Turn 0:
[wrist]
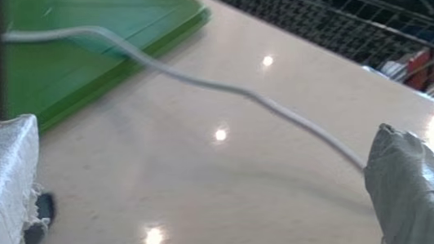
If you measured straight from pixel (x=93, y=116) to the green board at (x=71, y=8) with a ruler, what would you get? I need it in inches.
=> 6.7
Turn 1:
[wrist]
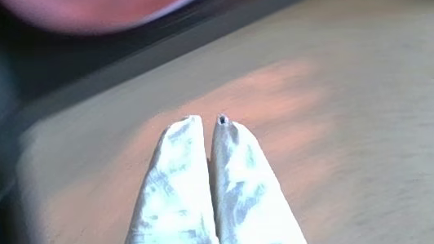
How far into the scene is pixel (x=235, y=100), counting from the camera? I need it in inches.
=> 15.8
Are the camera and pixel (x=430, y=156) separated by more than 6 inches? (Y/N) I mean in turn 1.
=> Y
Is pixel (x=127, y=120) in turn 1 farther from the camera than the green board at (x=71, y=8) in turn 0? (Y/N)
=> N
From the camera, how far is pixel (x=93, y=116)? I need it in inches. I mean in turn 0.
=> 19.8
